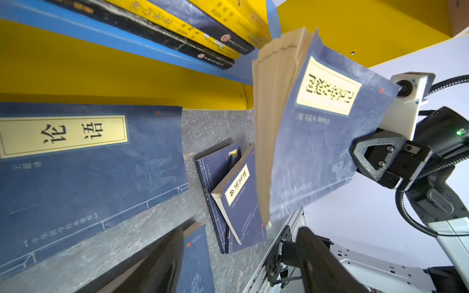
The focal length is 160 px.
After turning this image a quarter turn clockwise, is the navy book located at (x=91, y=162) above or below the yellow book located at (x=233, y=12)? above
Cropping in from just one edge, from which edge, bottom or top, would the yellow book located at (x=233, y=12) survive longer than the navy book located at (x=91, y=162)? bottom
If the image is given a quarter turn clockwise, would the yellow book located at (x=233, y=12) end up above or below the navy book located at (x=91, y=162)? below
